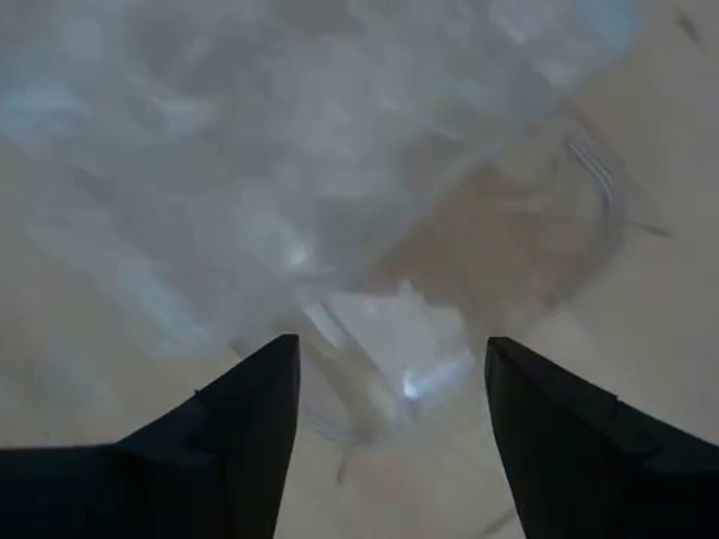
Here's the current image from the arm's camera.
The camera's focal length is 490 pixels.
range to point (180,333): 8 in
estimated depth of point (357,476): 8 in
lens-to-point (202,148) distance: 7 in
point (229,168) camera distance: 7 in
point (47,210) observed depth: 8 in
point-to-point distance point (47,210)–point (357,476): 7 in
deeper of point (141,274) and point (508,120): point (141,274)
